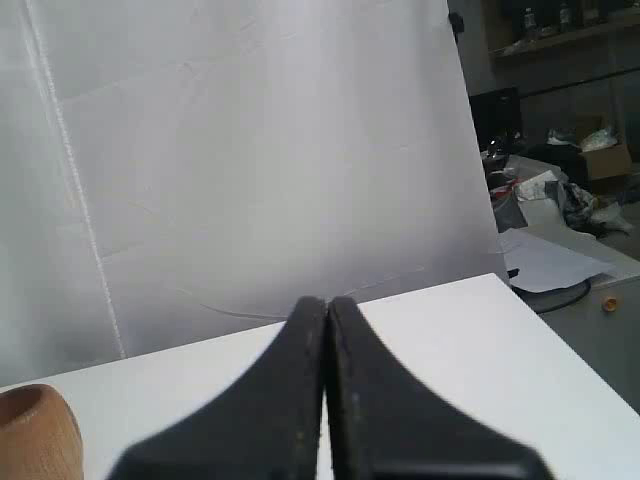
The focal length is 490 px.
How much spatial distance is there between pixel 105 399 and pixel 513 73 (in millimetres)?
3577

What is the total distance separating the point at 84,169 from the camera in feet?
2.557

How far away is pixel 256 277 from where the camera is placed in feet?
2.742

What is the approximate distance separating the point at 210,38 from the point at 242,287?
401mm

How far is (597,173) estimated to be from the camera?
3.454 metres

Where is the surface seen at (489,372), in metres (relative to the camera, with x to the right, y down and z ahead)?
(0.173, 0.155, 0.505)

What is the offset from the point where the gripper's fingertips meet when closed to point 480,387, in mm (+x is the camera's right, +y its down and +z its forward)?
(156, 130, 365)

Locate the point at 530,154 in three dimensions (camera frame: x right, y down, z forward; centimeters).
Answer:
(152.3, -47.5, 357.9)

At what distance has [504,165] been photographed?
353.9cm

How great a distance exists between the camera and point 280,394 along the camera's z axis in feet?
0.238

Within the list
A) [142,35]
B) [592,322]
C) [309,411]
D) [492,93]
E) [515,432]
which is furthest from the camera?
[492,93]

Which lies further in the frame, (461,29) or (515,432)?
(461,29)

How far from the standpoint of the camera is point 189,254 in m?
0.822

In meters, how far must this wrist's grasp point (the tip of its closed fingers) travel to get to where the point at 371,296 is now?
0.743

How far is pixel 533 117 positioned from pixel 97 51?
3441mm

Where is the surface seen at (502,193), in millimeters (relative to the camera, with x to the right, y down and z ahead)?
(1216, -178, 3287)

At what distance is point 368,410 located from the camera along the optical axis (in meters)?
0.068

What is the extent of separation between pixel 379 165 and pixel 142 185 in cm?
38.3

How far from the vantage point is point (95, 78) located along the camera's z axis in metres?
0.750

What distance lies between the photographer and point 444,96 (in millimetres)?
784

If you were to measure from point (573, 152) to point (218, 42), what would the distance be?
333.1 centimetres

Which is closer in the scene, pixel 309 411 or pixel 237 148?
pixel 309 411

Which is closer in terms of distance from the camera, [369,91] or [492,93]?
[369,91]

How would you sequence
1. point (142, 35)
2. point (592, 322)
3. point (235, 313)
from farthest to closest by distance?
point (592, 322) > point (235, 313) > point (142, 35)

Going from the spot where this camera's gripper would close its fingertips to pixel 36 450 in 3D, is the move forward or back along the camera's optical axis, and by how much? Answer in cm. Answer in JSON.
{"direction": "forward", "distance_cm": 30.3}

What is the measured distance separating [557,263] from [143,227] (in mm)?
804

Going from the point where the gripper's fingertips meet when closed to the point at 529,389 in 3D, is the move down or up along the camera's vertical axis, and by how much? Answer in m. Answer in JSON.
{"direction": "down", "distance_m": 0.125}
